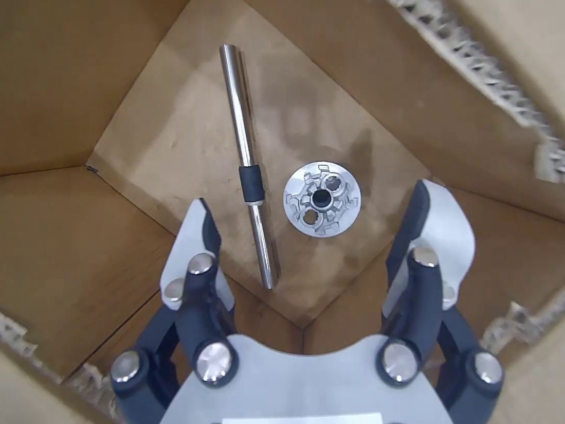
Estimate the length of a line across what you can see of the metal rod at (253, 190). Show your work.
Actual size ≈ 23.2 cm
Endpoints: (228, 44), (271, 289)
Size in the image = sqrt((271 - 228)^2 + (289 - 44)^2) = 249 px
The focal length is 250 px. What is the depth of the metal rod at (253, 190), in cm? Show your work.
Distance = focal length * actual size / size in the image = 250 * 23.2 / 249 = 23.3 cm
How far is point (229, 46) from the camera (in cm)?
20.7
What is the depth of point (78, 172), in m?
0.225
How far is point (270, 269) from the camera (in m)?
0.248
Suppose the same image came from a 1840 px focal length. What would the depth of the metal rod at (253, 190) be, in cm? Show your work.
Distance = focal length * actual size / size in the image = 1840 * 23.2 / 249 = 171.4 cm
